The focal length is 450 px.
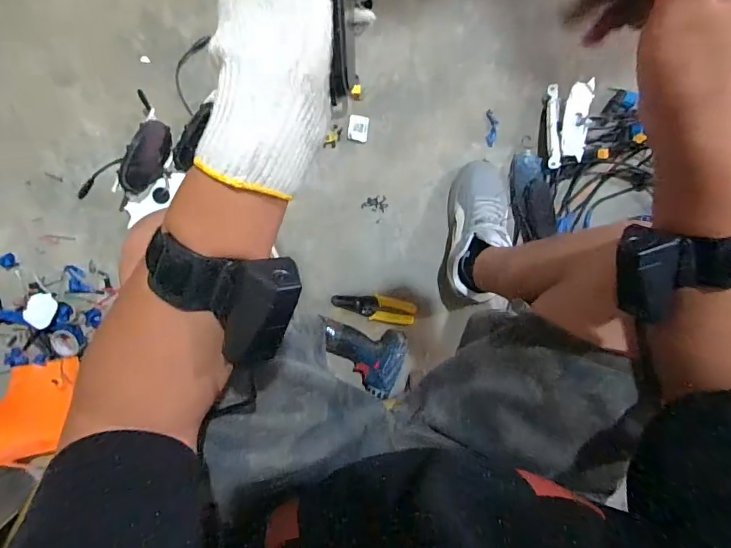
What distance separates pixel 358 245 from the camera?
84.8 cm

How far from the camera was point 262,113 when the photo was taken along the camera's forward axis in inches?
8.89

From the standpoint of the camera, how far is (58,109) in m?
0.754

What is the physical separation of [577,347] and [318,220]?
20.61 inches

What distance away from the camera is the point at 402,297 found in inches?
34.35

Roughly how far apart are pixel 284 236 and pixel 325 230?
0.076 metres

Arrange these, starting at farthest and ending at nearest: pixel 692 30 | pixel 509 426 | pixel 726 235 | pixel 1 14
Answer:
pixel 1 14
pixel 509 426
pixel 726 235
pixel 692 30

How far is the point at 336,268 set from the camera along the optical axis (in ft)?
2.766

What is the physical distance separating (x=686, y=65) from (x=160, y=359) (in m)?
0.352

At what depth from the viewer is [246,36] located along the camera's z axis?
218 millimetres

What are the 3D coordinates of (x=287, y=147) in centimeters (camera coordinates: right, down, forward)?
(-4.2, -6.8, 24.1)

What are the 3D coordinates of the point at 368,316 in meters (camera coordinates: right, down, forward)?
(0.005, 0.081, 0.855)

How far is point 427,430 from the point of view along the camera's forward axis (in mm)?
520

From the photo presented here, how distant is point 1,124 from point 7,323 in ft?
1.109

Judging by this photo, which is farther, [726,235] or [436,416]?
[436,416]

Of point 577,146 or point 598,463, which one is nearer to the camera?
point 598,463

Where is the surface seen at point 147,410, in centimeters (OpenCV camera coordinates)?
(-14.2, 8.9, 29.2)

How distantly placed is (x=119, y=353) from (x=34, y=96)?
69.1 cm

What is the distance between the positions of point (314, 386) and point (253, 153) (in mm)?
280

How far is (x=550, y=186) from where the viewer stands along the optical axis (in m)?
0.861

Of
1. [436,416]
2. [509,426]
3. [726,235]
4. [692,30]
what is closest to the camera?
[692,30]

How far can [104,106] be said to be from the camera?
761 mm

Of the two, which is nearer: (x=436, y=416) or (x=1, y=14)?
(x=436, y=416)
